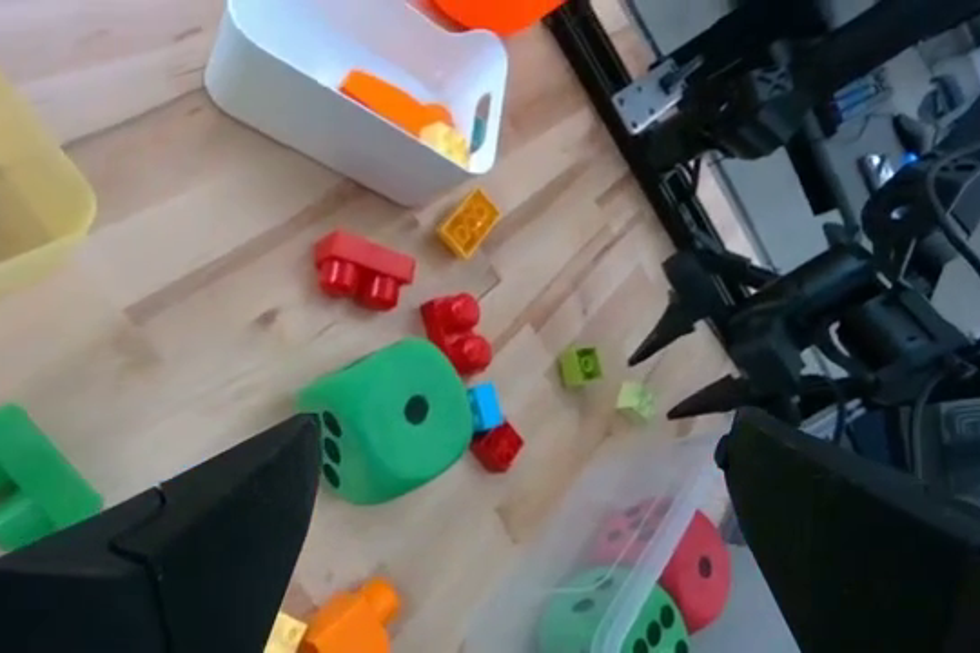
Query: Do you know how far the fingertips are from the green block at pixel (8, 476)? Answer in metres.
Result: About 0.270 metres.
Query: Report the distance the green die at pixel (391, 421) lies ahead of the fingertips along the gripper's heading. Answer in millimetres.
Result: About 192 millimetres.
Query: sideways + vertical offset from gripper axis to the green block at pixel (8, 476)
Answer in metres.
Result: Left: 0.218 metres, then down: 0.096 metres.
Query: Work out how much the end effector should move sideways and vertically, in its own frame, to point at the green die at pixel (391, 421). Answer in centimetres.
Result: Left: 5.3 centimetres, then down: 10.2 centimetres.
